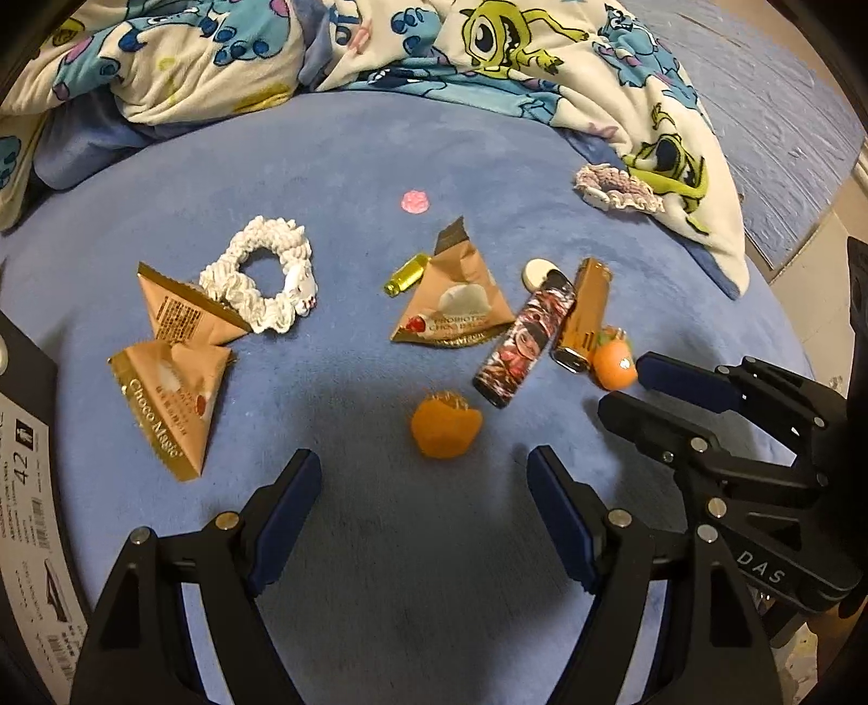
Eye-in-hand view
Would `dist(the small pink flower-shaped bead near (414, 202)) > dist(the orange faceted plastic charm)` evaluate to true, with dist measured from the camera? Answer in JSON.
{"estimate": "yes"}

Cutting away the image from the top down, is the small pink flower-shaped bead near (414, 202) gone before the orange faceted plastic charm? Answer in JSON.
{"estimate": "yes"}

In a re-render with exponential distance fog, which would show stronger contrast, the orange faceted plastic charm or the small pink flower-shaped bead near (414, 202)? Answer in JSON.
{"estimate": "the orange faceted plastic charm"}

